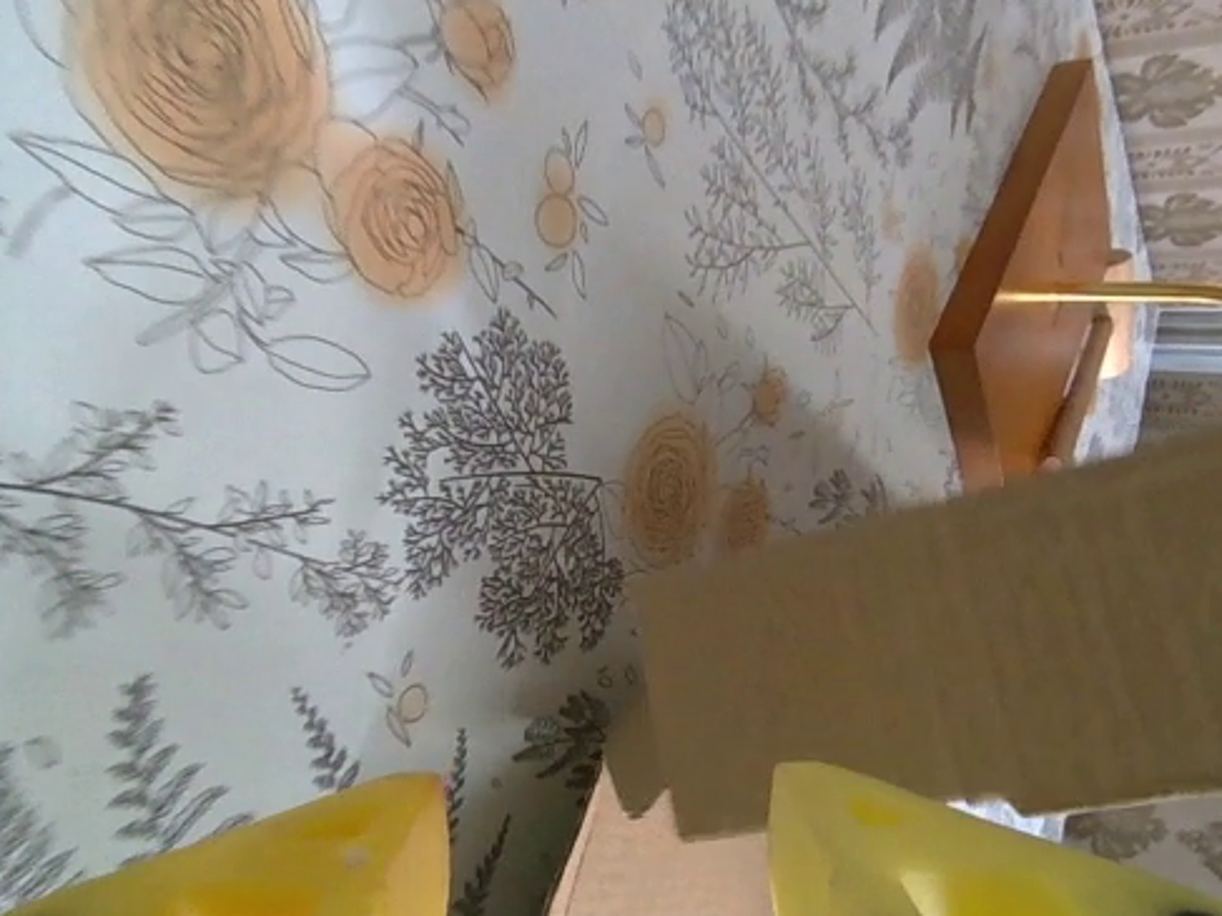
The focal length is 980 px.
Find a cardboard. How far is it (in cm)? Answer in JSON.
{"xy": [1150, 626], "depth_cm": 13.4}
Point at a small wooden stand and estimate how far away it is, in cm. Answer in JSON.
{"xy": [1012, 357], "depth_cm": 41.7}
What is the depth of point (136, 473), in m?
0.140
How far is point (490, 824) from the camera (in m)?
0.208
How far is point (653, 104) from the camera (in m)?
0.229
